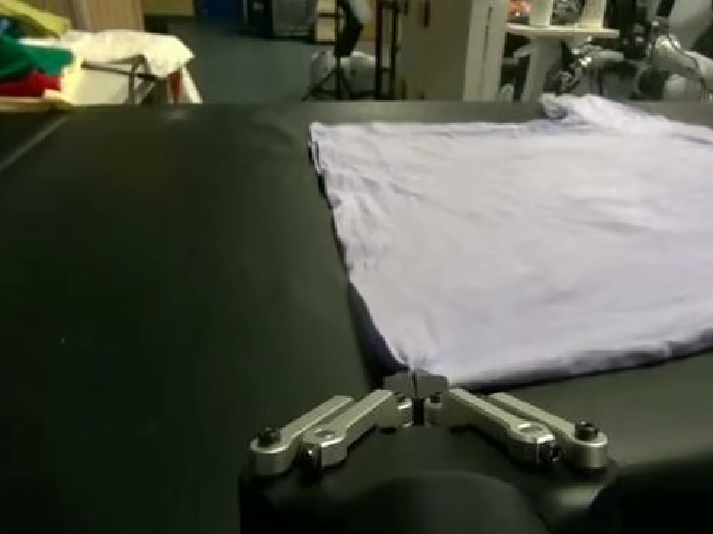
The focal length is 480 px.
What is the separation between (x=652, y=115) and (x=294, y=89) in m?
3.541

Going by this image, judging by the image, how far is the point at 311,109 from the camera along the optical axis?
2.038 feet

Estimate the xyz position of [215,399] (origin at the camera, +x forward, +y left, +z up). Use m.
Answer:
(0.228, 0.065, -0.062)

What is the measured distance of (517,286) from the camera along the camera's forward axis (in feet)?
0.992

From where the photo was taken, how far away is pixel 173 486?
0.622 feet

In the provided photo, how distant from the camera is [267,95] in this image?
3.698m

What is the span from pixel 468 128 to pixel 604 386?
400mm

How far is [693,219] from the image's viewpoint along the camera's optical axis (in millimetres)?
385

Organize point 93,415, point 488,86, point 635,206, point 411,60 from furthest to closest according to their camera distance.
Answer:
point 411,60, point 488,86, point 635,206, point 93,415

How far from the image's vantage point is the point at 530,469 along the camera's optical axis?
14.8 centimetres

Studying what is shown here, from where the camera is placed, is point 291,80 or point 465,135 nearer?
point 465,135

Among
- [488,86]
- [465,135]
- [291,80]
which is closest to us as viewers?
[465,135]

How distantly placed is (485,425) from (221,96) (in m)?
3.831

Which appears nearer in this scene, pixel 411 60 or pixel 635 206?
pixel 635 206

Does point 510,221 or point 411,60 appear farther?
point 411,60

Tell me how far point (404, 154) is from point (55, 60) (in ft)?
1.809

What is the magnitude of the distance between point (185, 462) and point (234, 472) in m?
0.021

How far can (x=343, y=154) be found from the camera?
1.595 ft

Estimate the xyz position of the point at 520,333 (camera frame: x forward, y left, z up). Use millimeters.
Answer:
(263, -93, -37)

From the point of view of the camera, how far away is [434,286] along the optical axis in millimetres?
303

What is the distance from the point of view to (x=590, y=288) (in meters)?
0.301

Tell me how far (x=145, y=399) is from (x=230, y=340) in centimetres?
5.1

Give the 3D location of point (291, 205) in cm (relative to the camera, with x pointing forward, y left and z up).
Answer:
(40.3, 5.3, 5.1)
